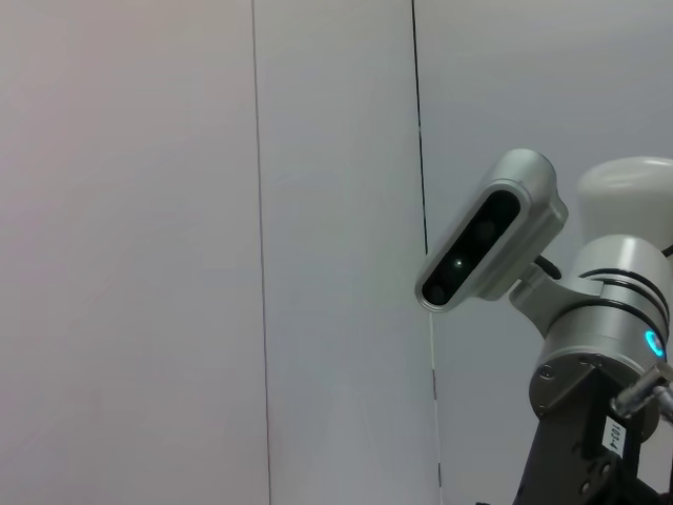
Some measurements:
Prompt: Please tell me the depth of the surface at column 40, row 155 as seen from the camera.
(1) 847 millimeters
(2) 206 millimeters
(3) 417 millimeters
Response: 3

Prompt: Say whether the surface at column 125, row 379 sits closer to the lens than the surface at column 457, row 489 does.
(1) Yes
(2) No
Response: 1

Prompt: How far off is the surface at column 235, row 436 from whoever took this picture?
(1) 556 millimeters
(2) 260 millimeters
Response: 1

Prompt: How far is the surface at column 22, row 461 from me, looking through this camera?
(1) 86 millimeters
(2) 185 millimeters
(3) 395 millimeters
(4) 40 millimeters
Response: 3

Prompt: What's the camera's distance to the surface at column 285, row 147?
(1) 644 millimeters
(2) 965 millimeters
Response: 1

